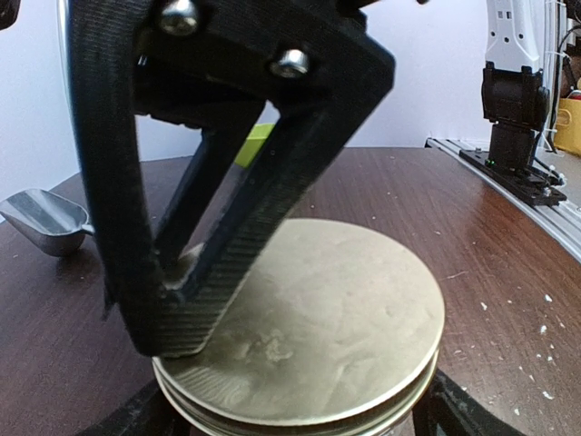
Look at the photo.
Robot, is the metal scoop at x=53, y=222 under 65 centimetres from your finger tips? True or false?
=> True.
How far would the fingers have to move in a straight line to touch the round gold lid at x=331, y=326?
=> 1.6 inches, roughly.
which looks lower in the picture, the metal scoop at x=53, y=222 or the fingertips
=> In the picture, the fingertips appear lower than the metal scoop at x=53, y=222.
